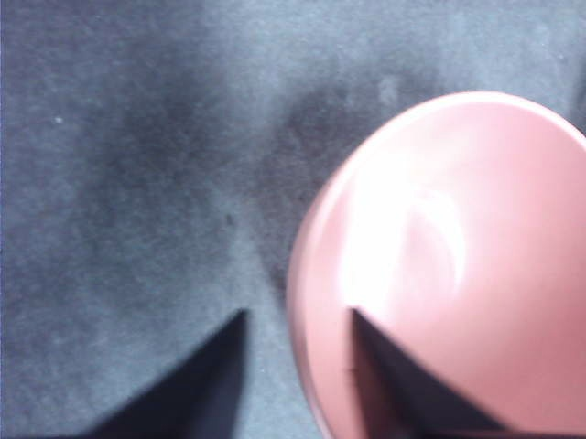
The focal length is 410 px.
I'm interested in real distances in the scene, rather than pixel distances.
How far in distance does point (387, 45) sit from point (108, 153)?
0.395 ft

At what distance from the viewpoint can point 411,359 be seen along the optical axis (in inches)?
3.52

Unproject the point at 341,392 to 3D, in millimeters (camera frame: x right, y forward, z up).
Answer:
(13, 129, -53)

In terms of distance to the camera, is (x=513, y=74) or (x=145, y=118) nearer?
(x=145, y=118)

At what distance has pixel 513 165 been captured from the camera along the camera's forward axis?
152 mm

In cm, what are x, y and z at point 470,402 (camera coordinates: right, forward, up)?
(3.0, 7.4, -3.3)

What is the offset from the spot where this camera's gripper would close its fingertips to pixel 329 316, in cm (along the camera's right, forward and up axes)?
(0.9, 1.7, -0.3)

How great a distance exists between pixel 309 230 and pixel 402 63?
0.353ft

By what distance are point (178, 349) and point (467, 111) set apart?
5.03 inches

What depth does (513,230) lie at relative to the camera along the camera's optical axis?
0.162 m

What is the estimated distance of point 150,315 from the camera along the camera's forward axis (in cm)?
14.8

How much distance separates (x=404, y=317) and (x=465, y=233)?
4.2cm

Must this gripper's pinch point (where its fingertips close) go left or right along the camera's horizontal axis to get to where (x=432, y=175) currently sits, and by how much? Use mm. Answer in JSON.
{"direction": "right", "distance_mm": 48}

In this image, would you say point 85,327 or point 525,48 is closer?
point 85,327

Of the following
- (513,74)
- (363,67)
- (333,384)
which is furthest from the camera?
(513,74)

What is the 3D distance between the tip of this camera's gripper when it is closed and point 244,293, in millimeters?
41

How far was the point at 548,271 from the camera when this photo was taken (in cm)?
15.7

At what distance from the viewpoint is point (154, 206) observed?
5.87 inches

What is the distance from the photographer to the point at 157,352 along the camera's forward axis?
0.149m

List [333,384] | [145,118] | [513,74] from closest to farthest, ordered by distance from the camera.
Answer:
[333,384]
[145,118]
[513,74]

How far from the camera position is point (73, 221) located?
5.57 inches

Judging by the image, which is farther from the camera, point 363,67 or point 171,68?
point 363,67

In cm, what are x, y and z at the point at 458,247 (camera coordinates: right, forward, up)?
(6.4, 16.8, -1.1)

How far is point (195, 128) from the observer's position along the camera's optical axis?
154 mm

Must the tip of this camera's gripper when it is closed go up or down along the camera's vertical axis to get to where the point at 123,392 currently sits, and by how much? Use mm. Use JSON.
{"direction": "down", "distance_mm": 30}

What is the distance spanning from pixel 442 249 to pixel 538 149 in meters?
0.050

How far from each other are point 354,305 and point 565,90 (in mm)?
156
